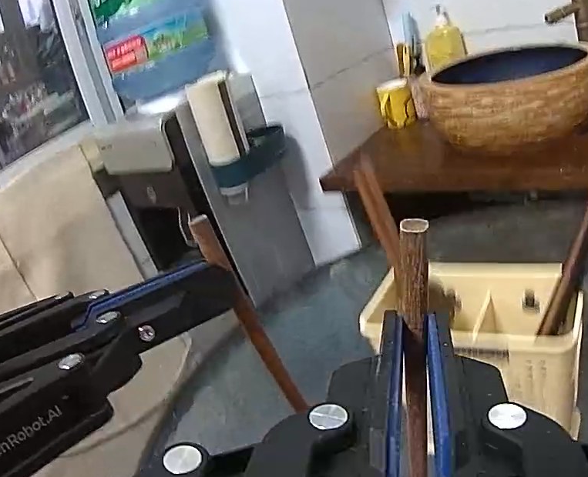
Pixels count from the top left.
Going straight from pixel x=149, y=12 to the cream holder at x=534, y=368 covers 96.4 cm.
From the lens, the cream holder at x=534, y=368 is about 24.8 cm away.
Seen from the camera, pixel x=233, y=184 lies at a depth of 97.9 cm.
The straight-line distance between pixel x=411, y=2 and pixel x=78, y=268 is 111.2 cm.
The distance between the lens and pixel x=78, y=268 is 112.5 cm.
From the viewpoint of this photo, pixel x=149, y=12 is 89.4 cm away.
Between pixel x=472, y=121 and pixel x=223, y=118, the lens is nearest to pixel x=472, y=121.
